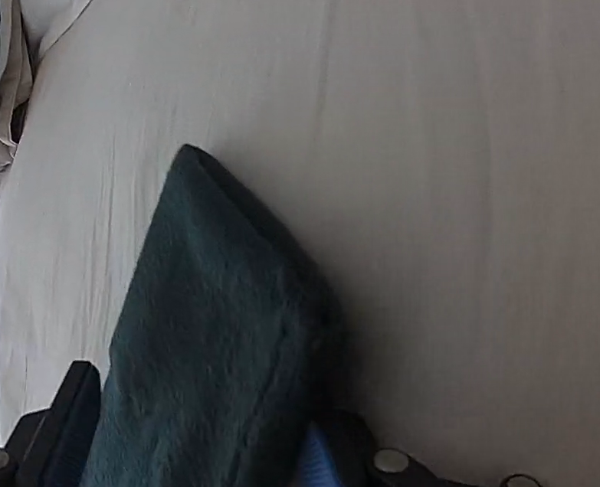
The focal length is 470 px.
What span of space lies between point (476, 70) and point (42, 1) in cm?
76.9

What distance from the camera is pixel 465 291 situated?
0.307ft

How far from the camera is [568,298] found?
3.02 inches

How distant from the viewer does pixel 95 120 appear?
12.92 inches

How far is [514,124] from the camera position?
89 millimetres

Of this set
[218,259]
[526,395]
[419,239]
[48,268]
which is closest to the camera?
[526,395]

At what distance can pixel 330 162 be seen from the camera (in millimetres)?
128

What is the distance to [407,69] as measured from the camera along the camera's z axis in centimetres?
11.2

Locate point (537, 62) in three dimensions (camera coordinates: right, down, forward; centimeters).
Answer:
(5.2, -3.7, 8.6)

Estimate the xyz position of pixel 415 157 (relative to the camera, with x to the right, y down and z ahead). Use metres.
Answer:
(0.028, -0.020, 0.108)

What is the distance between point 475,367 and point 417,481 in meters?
0.026

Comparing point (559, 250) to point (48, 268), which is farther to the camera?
point (48, 268)

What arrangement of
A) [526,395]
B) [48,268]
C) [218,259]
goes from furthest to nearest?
[48,268] → [218,259] → [526,395]

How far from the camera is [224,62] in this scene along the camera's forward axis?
0.182 metres

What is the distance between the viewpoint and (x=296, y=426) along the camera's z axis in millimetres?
105

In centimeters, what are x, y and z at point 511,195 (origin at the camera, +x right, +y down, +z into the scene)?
(4.3, -0.9, 8.8)

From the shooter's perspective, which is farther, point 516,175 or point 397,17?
point 397,17

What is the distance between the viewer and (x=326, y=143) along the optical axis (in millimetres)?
131

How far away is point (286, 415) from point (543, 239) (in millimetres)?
67

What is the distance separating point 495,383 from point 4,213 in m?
0.790

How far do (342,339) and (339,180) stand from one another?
41 mm

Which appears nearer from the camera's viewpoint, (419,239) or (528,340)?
(528,340)

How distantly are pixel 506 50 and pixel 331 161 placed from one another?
5.7 cm
